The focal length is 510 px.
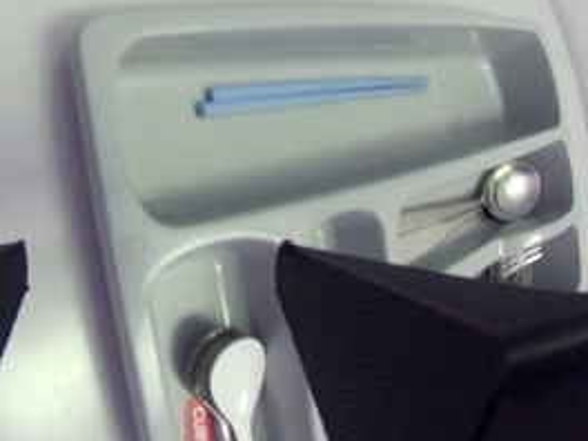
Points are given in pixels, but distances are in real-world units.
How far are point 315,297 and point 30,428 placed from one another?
14.5cm

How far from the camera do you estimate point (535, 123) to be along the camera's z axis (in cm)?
36.5

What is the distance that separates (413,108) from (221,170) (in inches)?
6.00

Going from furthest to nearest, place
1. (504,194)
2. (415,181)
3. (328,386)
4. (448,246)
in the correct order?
(504,194), (448,246), (415,181), (328,386)

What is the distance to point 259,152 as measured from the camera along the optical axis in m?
0.241

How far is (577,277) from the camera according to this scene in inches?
14.41

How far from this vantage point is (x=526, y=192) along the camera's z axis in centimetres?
36.6

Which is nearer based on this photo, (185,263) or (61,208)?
(61,208)

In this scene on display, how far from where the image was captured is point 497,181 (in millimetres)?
354

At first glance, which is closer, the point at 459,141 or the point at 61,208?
the point at 61,208

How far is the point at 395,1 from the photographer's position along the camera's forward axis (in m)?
0.322

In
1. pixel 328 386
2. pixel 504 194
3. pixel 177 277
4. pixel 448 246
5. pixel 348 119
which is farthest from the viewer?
pixel 504 194

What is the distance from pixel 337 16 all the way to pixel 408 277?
17.0cm

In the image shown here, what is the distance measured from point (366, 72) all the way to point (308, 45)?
6.6 cm

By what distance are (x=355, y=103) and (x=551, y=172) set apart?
0.639ft

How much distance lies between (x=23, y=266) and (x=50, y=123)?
0.327 ft

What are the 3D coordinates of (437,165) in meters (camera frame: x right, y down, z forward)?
(0.074, -0.025, 0.253)

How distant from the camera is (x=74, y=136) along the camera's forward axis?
0.185 meters

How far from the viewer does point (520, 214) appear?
368 mm

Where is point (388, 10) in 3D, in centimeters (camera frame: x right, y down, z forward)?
(5.2, -10.2, 23.8)

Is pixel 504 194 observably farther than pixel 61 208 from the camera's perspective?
Yes

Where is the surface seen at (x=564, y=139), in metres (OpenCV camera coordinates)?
(0.217, -0.050, 0.355)

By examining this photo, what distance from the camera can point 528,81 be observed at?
367mm
